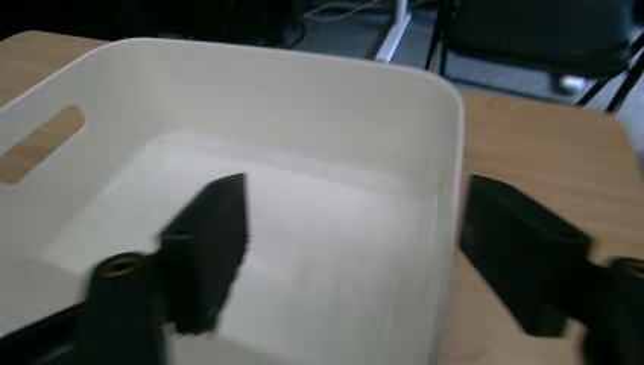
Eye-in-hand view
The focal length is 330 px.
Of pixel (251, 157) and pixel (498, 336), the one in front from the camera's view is pixel (498, 336).
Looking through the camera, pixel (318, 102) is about 24 centimeters away.
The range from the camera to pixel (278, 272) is 23 centimeters.
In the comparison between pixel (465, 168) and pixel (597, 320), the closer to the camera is pixel (597, 320).
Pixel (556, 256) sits 7 centimeters from the camera.
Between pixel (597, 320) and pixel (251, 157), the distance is 27 centimeters.
